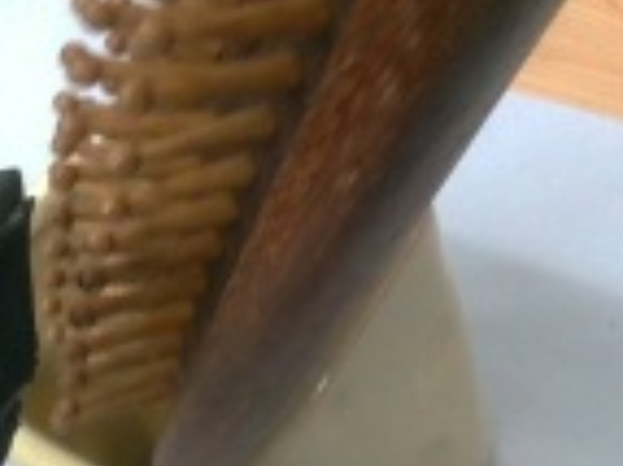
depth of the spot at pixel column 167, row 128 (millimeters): 94
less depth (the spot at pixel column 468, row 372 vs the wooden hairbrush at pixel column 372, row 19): wooden hairbrush at pixel column 372, row 19
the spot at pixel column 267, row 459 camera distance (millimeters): 146
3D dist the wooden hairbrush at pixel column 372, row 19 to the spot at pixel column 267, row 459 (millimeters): 89
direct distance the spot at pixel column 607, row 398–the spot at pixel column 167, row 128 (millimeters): 193
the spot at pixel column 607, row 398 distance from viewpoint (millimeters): 254
